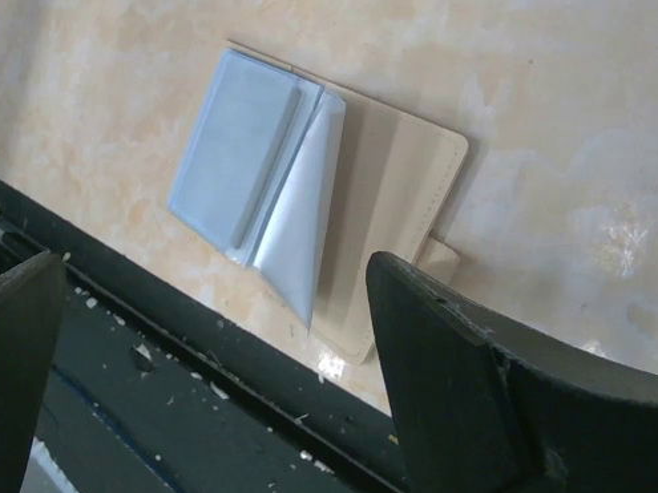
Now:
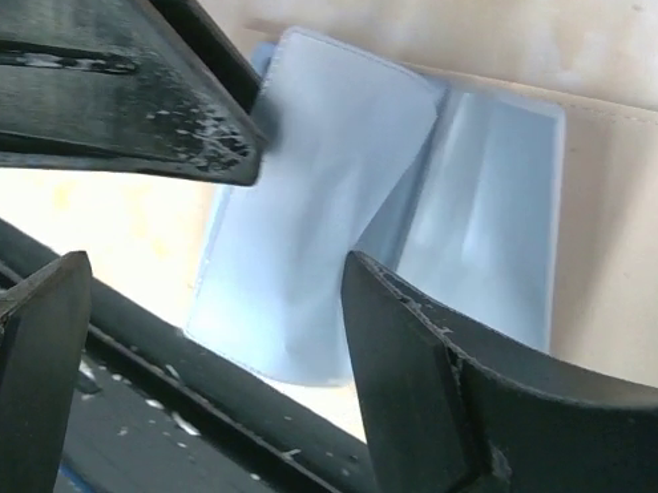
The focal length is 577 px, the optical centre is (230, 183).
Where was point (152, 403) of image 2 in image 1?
[194, 375]
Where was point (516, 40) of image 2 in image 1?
[454, 86]
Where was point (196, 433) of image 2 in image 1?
[226, 397]
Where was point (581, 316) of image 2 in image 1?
[500, 282]
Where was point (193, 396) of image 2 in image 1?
[228, 375]
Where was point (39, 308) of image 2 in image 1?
on the gripper
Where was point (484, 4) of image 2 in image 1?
[434, 62]
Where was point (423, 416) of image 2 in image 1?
on the gripper
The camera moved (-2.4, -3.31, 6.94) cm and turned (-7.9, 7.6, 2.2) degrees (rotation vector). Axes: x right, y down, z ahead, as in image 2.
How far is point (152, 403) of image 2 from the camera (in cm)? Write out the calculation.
In image 1: (194, 375)
Lens distortion: small
With the camera's turn undone = (194, 375) rotated by (7.9, -7.6, -2.2) degrees = (124, 295)
Shift in y = 295 - 403 = -108 px
Pixels from centre = 295 - 183 = 112 px
Depth = (focal length * move down - pixels from centre * move ahead) / shift = (577 * (-3.31) - 112 * 6.94) / (-108) = (-1909.87 - 777.28) / (-108) = -2687.15 / (-108) = 24.9 cm
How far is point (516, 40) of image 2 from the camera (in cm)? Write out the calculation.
In image 1: (454, 86)
Lens distortion: small
With the camera's turn undone = (454, 86) rotated by (7.9, -7.6, -2.2) degrees = (370, 0)
Shift in x = 370 - 516 = -146 px
Pixels from centre = 370 - 230 = 140 px
Depth = (focal length * move right - pixels from centre * move ahead) / shift = (577 * (-2.4) - 140 * 6.94) / (-146) = (-1384.8 - 971.6) / (-146) = -2356.4 / (-146) = 16.1 cm
